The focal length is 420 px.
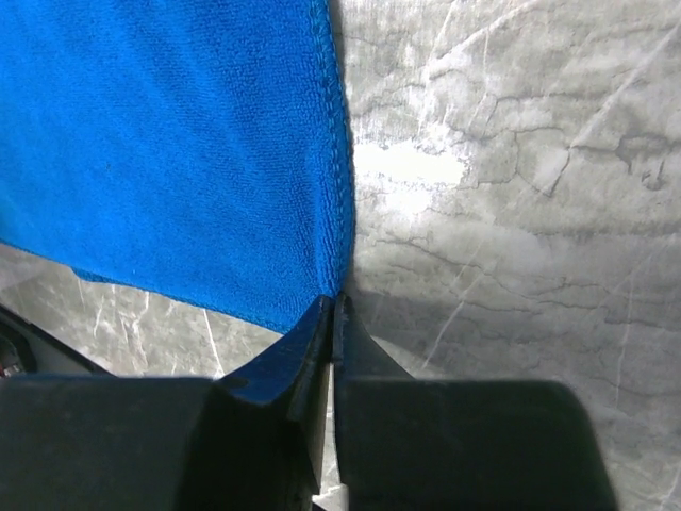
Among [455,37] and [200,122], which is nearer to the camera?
[455,37]

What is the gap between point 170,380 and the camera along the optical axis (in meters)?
0.034

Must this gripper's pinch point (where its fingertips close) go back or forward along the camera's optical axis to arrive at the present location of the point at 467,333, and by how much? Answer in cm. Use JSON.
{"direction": "back", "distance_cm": 2.0}

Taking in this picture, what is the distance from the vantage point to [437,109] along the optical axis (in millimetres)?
107

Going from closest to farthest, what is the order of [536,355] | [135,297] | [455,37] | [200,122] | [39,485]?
1. [39,485]
2. [455,37]
3. [536,355]
4. [200,122]
5. [135,297]

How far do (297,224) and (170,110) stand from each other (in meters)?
0.066

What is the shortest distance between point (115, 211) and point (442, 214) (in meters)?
0.162

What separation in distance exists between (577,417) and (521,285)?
0.087 metres

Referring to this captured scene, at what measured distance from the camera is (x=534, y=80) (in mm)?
94

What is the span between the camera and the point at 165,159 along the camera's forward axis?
166 mm

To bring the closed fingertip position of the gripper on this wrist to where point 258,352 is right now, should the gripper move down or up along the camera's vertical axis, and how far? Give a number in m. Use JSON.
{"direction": "down", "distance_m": 0.027}

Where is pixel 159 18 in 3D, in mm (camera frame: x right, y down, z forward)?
(-63, -78, 137)

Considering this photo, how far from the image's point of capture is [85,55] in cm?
16.6

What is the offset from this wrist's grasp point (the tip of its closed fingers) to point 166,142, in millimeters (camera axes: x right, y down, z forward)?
(-66, -62, 12)

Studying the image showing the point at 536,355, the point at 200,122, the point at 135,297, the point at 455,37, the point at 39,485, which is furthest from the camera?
the point at 135,297

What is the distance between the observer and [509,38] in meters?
0.093

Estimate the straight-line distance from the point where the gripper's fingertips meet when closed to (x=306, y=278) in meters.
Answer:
0.014

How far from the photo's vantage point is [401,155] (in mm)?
118

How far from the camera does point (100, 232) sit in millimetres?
216

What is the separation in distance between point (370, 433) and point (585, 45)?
0.305 feet

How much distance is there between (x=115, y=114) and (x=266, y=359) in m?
0.139

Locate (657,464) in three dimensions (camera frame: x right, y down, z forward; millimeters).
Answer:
(85, 58, 114)

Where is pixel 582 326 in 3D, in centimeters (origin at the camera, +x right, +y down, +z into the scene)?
(6.2, 1.9, 11.0)

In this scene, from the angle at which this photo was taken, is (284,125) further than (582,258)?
Yes

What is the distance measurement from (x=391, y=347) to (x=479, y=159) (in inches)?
2.87

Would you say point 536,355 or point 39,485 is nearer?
point 39,485

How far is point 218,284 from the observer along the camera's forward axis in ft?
0.588
